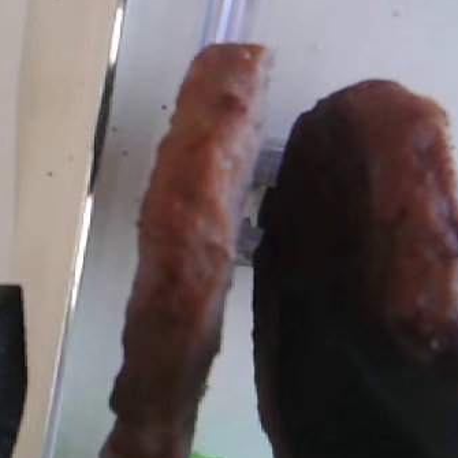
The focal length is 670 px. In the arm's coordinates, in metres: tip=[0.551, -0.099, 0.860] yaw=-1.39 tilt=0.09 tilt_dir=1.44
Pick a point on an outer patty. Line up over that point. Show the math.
Outer patty: pixel (207, 157)
Spot straight below the gripper: (151, 329)
Error right in the picture ≈ 0.010 m
Error up in the picture ≈ 0.036 m
Picture right, in the arm's axes = (cos(yaw), sin(yaw)) = (cos(-1.39), sin(-1.39)) = (0.180, -0.984)
Picture up, in the arm's axes = (-sin(yaw), cos(yaw)) = (0.984, 0.180)
Move = error right · picture right + error up · picture up = 0.010 · (0.180, -0.984) + 0.036 · (0.984, 0.180) = (0.037, -0.003) m
Goal = tip + move = (0.551, -0.099) + (0.037, -0.003) = (0.588, -0.102) m
Length of the move = √(0.037² + (-0.003)²) = 0.037 m
Lined up before moving (within 0.02 m)? 0.037 ≥ 0.02, so no
